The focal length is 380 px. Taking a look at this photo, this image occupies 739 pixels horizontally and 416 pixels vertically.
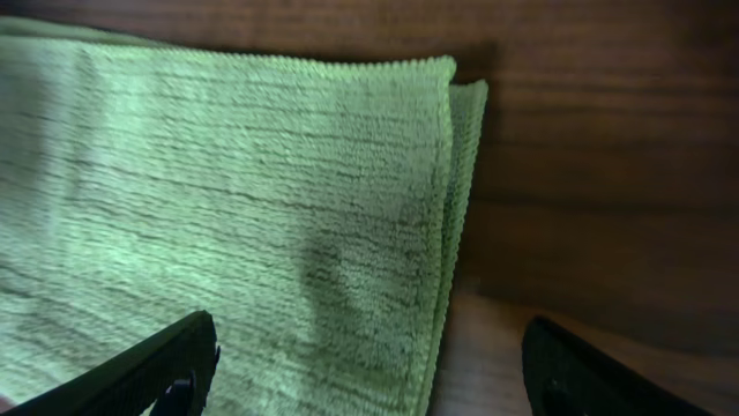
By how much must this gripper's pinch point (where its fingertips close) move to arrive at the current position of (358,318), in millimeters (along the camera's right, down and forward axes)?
(-2, 1, 26)

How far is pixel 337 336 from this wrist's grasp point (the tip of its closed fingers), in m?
0.030

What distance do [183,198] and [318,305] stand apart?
68 millimetres

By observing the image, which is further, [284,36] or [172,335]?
[284,36]

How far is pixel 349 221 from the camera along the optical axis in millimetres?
125

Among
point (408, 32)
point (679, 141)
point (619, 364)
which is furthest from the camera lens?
point (408, 32)

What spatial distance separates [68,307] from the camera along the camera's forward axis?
15.1 centimetres

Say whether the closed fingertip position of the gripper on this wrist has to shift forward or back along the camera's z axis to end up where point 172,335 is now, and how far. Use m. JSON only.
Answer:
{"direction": "back", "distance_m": 0.019}

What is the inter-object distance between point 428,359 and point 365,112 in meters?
0.082

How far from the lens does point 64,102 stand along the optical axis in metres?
0.160

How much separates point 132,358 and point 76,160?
13.0 cm

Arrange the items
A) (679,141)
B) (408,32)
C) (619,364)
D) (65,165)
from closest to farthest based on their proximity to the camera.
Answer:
(619,364), (679,141), (408,32), (65,165)

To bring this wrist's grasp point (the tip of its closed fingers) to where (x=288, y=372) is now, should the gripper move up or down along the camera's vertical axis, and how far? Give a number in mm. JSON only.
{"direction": "down", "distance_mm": 21}

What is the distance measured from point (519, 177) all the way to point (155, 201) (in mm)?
135

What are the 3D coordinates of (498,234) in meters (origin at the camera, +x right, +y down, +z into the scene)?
(0.041, 0.008, 0.115)

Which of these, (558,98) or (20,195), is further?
(20,195)

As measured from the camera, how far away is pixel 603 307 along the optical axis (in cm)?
10.6

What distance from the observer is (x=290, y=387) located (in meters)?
0.126

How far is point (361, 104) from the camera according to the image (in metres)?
0.125

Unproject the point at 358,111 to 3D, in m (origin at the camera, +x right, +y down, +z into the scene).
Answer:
(-0.003, -0.032, 0.125)

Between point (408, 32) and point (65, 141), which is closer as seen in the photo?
point (408, 32)

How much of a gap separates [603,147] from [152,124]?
157 millimetres

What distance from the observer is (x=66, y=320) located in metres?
0.150

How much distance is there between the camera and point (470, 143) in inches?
4.47

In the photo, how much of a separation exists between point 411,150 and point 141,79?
0.369ft

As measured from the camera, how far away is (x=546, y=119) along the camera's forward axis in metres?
0.112

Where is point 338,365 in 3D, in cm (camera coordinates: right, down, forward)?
(-0.9, 5.2, 12.2)
